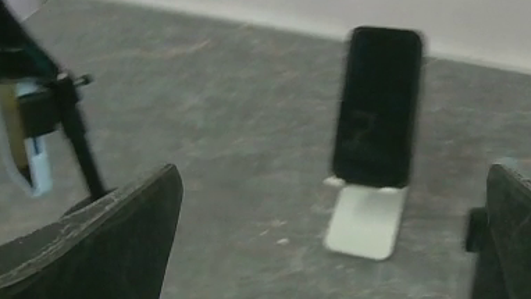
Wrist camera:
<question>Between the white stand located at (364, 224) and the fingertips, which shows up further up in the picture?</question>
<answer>the fingertips</answer>
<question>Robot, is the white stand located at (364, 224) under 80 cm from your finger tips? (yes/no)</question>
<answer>yes</answer>
